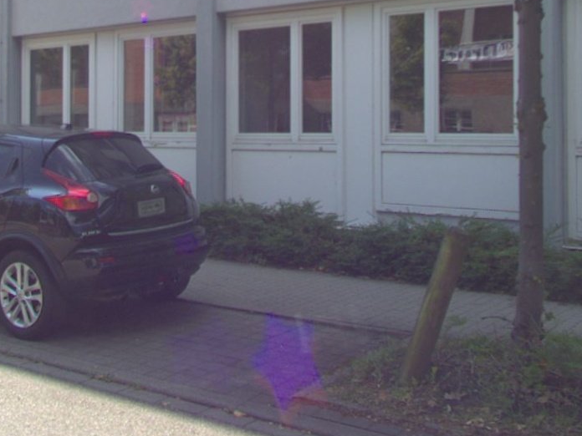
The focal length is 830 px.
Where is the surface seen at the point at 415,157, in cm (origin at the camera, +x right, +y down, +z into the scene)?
(149, -74, 1062)

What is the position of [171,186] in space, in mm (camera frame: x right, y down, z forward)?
(-932, -234, 6462)

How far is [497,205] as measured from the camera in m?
10.2

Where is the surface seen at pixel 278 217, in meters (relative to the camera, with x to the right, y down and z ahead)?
(-0.15, -0.01, 9.52)

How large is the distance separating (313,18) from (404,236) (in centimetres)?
374

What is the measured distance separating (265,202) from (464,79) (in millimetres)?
7313

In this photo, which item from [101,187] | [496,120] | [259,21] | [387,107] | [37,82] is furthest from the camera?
[496,120]

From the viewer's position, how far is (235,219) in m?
9.58

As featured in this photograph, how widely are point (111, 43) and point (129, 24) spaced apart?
64 centimetres

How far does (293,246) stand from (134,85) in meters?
5.75

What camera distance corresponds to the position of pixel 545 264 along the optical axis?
25.9ft

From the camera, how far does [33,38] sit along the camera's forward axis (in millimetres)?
13889

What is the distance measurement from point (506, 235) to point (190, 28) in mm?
5681

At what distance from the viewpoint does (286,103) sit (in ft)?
44.1

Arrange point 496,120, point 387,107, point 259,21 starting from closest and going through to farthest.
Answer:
point 387,107 < point 259,21 < point 496,120

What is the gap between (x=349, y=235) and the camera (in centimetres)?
1021

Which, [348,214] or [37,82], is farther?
[37,82]

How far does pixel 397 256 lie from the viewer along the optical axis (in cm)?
841

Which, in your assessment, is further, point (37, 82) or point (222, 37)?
point (37, 82)

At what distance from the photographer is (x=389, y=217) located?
35.7 feet

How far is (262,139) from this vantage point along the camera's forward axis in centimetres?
1294

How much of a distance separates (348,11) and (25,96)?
650cm

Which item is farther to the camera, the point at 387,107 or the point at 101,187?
the point at 387,107
